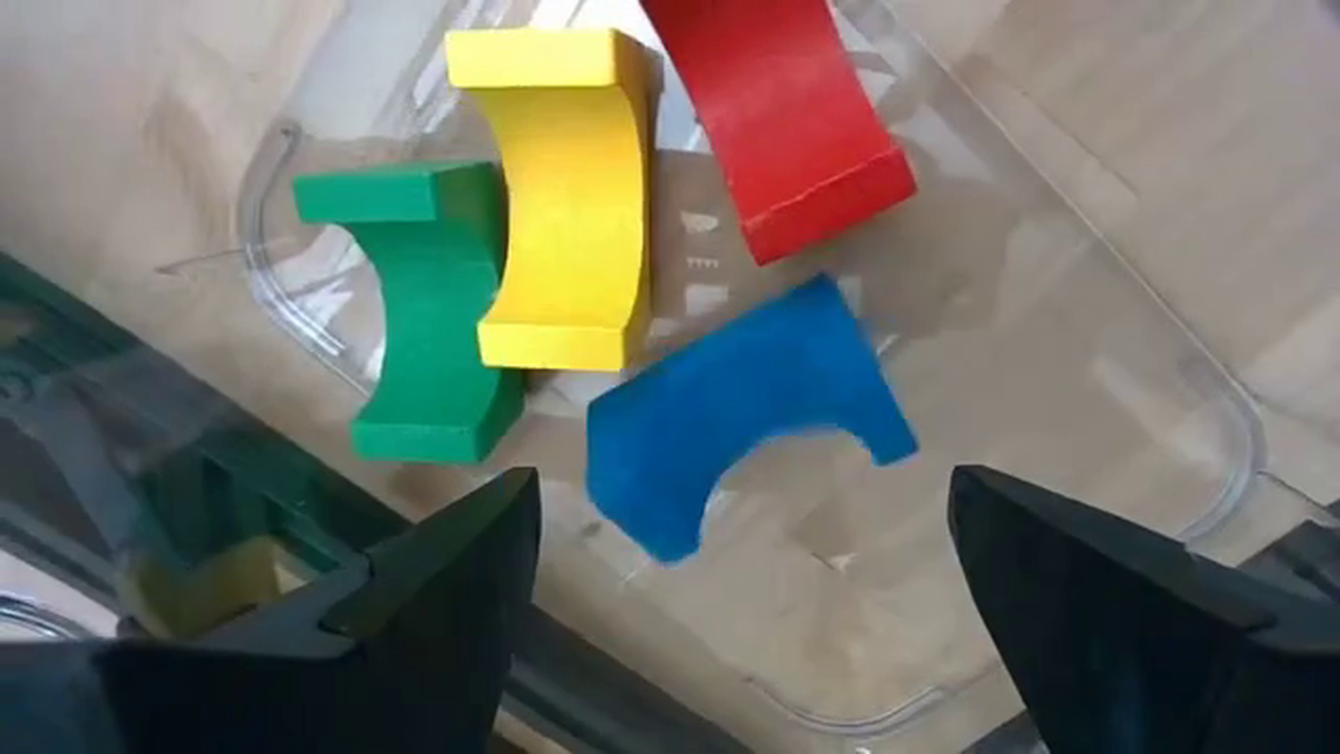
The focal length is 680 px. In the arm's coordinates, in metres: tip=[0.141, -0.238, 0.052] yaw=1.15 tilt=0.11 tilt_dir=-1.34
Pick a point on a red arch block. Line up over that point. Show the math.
Red arch block: at (807, 149)
Spot straight below the gripper: (739, 414)
Gap right in the picture ≈ 0.010 m
Gap up in the picture ≈ 0.052 m
Picture right, in the arm's axes = (cos(yaw), sin(yaw)) = (cos(1.15), sin(1.15)) = (0.408, 0.913)
Picture up, in the arm's axes = (-sin(yaw), cos(yaw)) = (-0.913, 0.408)
Move = gap right × picture right + gap up × picture up = 0.010 × (0.408, 0.913) + 0.052 × (-0.913, 0.408) = (-0.043, 0.030) m
New position = tip + move = (0.141, -0.238) + (-0.043, 0.030) = (0.098, -0.208) m
Length of the move = √((-0.043)² + 0.030²) = 0.052 m
Lined up before moving (within 0.02 m)? 0.052 ≥ 0.02, so no
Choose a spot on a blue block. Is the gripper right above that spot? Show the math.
Blue block: at (779, 375)
Spot straight below the gripper: (739, 414)
Gap right in the picture ≈ 0.007 m
Gap up in the picture ≈ 0.009 m
Picture right, in the arm's axes = (cos(yaw), sin(yaw)) = (cos(1.15), sin(1.15)) = (0.408, 0.913)
Picture up, in the arm's axes = (-sin(yaw), cos(yaw)) = (-0.913, 0.408)
Move = gap right × picture right + gap up × picture up = 0.007 × (0.408, 0.913) + 0.009 × (-0.913, 0.408) = (-0.005, 0.010) m
New position = tip + move = (0.141, -0.238) + (-0.005, 0.010) = (0.136, -0.228) m
Length of the move = √((-0.005)² + 0.010²) = 0.011 m
Lined up (within 0.02 m)? 0.011 < 0.02, so yes
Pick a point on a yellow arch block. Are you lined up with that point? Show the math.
Yellow arch block: at (555, 82)
Spot straight below the gripper: (739, 414)
Gap right in the picture ≈ -0.034 m
Gap up in the picture ≈ 0.063 m
Picture right, in the arm's axes = (cos(yaw), sin(yaw)) = (cos(1.15), sin(1.15)) = (0.408, 0.913)
Picture up, in the arm's axes = (-sin(yaw), cos(yaw)) = (-0.913, 0.408)
Move = gap right × picture right + gap up × picture up = -0.034 × (0.408, 0.913) + 0.063 × (-0.913, 0.408) = (-0.071, -0.005) m
New position = tip + move = (0.141, -0.238) + (-0.071, -0.005) = (0.070, -0.243) m
Length of the move = √((-0.071)² + (-0.005)²) = 0.071 m
Lined up (within 0.02 m)? 0.071 ≥ 0.02, so no
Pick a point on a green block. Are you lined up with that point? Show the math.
Green block: at (421, 212)
Spot straight below the gripper: (739, 414)
Gap right in the picture ≈ -0.062 m
Gap up in the picture ≈ 0.040 m
Picture right, in the arm's axes = (cos(yaw), sin(yaw)) = (cos(1.15), sin(1.15)) = (0.408, 0.913)
Picture up, in the arm's axes = (-sin(yaw), cos(yaw)) = (-0.913, 0.408)
Move = gap right × picture right + gap up × picture up = -0.062 × (0.408, 0.913) + 0.040 × (-0.913, 0.408) = (-0.062, -0.040) m
New position = tip + move = (0.141, -0.238) + (-0.062, -0.040) = (0.079, -0.278) m
Length of the move = √((-0.062)² + (-0.040)²) = 0.074 m
Lined up (within 0.02 m)? 0.074 ≥ 0.02, so no
